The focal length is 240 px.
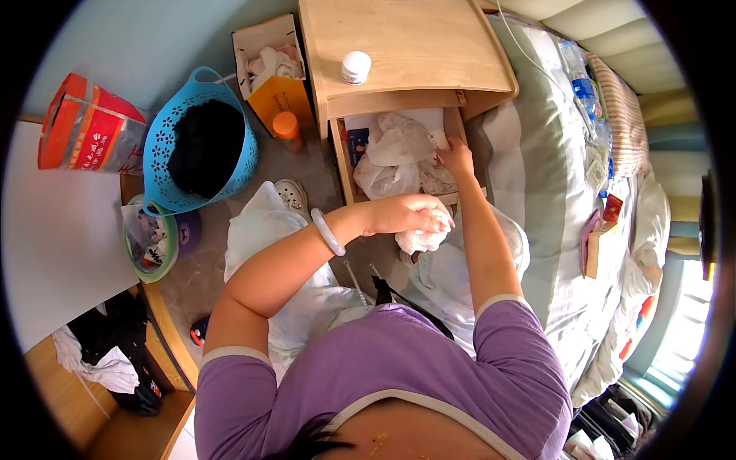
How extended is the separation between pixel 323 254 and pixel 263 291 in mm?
86

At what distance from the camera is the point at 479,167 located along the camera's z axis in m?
0.58

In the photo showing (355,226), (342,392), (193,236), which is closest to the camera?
(342,392)

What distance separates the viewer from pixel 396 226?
0.878ft

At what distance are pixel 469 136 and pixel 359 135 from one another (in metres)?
0.31

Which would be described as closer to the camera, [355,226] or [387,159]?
[355,226]

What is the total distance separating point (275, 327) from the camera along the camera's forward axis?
1.146 ft

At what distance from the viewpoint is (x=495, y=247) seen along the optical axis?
12.33 inches

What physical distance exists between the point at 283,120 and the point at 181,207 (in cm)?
36.5

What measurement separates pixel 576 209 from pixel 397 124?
0.49 meters

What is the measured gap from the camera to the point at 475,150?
1.874ft

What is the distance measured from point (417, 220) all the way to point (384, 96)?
1.290 feet

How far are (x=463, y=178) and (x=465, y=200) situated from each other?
0.04 metres

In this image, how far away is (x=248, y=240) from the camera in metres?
0.30

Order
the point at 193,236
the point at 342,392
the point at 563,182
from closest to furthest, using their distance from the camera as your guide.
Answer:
the point at 342,392, the point at 563,182, the point at 193,236

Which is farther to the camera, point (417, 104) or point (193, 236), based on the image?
point (193, 236)

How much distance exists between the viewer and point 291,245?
0.27 m

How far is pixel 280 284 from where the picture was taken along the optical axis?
263 mm

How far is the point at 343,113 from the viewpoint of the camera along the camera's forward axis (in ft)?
1.70

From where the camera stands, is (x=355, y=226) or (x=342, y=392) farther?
(x=355, y=226)

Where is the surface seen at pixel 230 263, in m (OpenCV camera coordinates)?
(-0.190, 0.052, 0.312)

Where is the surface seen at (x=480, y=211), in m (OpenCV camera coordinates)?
(0.206, -0.029, 0.359)

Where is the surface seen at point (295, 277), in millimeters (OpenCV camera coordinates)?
(-75, 58, 272)
